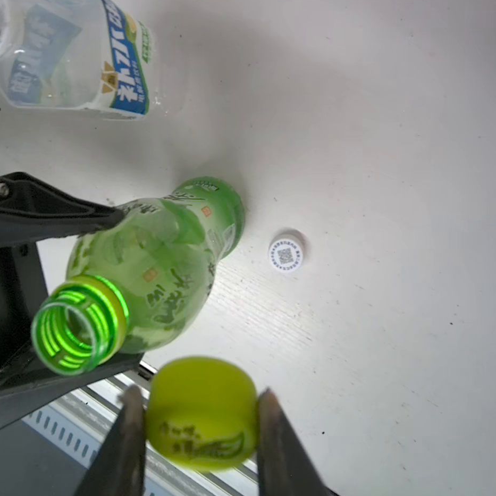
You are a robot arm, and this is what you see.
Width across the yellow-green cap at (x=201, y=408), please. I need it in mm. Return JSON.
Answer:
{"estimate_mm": 26}
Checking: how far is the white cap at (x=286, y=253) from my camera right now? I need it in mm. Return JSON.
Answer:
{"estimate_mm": 304}
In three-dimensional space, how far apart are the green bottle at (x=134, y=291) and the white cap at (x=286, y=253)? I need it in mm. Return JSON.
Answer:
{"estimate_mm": 193}
